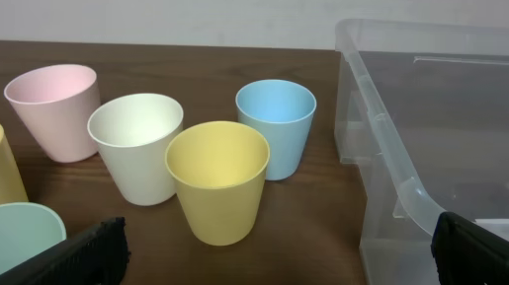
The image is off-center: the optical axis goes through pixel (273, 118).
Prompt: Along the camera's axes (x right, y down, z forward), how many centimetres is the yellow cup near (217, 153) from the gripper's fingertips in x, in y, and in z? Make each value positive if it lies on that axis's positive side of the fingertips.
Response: [-4.8, -0.3, 18.4]

